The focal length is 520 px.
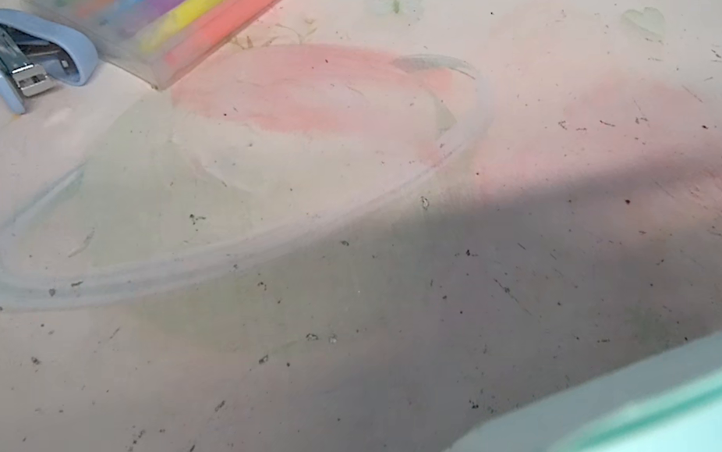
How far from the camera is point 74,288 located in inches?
10.31

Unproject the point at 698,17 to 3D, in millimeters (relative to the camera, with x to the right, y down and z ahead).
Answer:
(277, -159, 383)

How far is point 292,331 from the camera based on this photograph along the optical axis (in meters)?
0.245

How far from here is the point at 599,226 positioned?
0.272 metres

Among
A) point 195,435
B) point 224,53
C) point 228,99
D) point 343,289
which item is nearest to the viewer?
point 195,435

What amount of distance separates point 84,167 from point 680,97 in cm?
36.3

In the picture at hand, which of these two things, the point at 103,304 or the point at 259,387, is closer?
the point at 259,387

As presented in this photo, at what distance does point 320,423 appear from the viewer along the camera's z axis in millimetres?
222

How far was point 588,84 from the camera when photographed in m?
0.337

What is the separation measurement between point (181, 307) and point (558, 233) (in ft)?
0.610

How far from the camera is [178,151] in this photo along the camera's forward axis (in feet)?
1.001

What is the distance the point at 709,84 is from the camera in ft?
1.108

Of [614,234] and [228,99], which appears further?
[228,99]

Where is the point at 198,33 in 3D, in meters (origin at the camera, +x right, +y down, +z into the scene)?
(-0.091, -0.106, 0.339)

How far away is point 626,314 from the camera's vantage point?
0.241m

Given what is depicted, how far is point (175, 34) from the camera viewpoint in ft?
1.100

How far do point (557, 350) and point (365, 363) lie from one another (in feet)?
0.291

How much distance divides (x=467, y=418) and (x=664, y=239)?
14.9 centimetres

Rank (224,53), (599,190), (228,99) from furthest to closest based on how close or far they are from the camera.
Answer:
(224,53) > (228,99) > (599,190)

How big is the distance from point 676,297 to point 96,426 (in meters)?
0.265

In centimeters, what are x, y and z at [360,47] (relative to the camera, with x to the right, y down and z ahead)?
(0.3, -10.9, 35.4)

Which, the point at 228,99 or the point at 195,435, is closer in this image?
the point at 195,435

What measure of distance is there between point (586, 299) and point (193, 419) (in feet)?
0.596
